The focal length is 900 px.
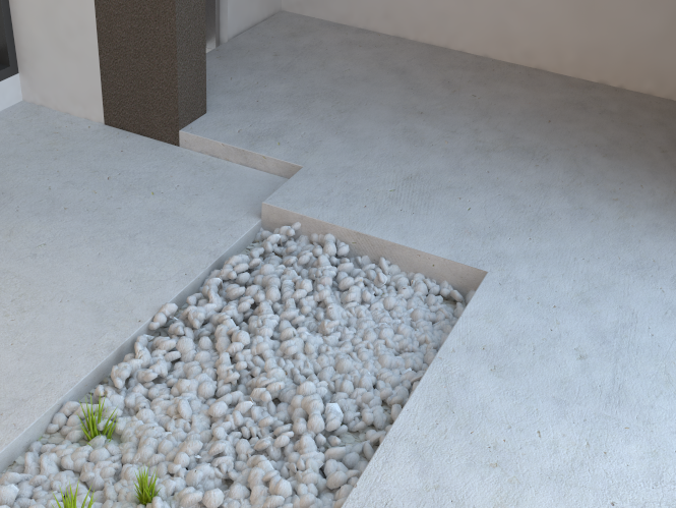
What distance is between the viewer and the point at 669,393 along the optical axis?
6.83ft

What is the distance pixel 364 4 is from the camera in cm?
399

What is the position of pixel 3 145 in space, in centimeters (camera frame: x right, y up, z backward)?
(-111, 36, -299)

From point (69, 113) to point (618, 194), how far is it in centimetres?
191

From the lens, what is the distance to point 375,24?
401 cm

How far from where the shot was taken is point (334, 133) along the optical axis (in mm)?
3118

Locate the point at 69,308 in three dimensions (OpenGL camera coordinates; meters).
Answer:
(-0.68, -0.14, -2.27)

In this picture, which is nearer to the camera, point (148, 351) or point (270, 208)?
point (148, 351)

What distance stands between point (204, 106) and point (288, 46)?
766mm

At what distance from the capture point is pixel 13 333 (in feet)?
7.13

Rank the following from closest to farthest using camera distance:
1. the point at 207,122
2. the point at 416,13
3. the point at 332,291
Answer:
the point at 332,291, the point at 207,122, the point at 416,13

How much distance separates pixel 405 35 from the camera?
13.0ft

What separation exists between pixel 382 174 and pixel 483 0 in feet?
4.11

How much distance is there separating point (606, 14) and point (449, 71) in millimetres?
636

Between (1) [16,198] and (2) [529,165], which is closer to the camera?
(1) [16,198]

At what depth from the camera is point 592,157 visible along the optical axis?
3116mm

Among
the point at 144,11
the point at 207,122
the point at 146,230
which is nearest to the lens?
the point at 146,230

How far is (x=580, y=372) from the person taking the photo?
2.12 m

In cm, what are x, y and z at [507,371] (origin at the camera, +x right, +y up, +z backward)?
(40, -28, -210)

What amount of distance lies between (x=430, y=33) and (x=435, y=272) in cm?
171

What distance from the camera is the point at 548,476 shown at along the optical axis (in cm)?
183

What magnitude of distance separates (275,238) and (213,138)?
1.85 ft

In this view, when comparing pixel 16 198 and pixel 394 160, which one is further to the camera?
pixel 394 160
